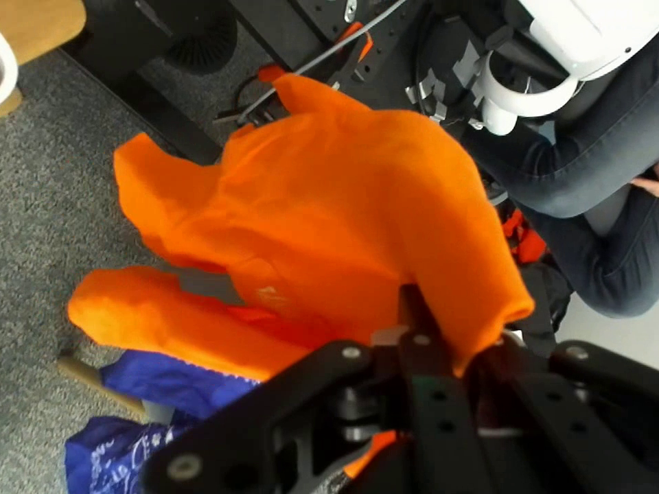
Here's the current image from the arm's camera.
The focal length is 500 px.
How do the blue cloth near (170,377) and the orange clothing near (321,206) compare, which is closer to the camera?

the orange clothing

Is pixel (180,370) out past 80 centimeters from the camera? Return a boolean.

false

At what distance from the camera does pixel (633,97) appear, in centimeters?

83 centimeters

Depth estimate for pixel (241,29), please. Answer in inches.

50 inches

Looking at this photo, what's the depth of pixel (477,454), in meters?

0.08 meters

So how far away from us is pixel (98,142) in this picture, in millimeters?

1098 millimeters

